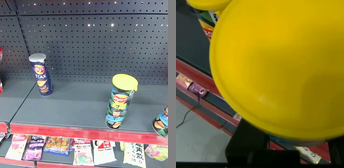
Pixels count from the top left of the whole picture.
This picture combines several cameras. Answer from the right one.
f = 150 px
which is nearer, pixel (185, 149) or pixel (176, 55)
Pixel (176, 55), I think.
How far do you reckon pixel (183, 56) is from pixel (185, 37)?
The distance is about 7.6 cm.
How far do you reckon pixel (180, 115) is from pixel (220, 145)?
Looks like 45.3 cm.
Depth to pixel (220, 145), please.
The depth is 118.9 cm.
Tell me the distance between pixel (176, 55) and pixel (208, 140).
Approximately 95.1 cm.
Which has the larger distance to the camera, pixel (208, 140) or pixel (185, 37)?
It would be pixel (208, 140).
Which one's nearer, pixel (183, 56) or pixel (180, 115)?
Pixel (183, 56) is the nearer one.
